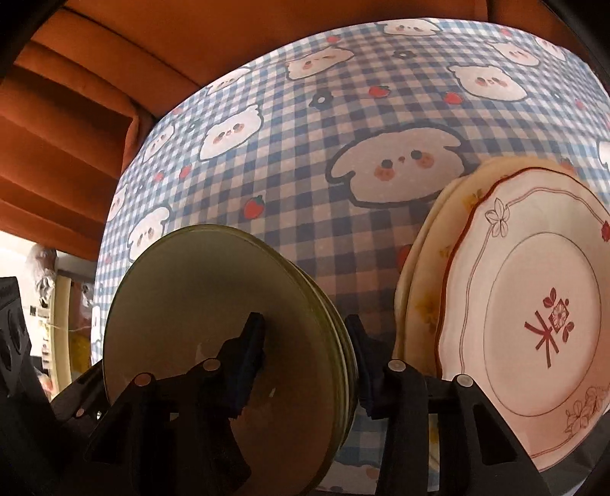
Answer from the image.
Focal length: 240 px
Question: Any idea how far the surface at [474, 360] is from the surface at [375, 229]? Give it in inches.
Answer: 4.3

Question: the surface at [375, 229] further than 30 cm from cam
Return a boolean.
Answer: False

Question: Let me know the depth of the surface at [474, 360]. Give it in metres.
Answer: 0.083

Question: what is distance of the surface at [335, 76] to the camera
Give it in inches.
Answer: 8.6

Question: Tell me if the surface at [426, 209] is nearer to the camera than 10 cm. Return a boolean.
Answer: False

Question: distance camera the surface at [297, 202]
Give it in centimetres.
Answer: 19.1

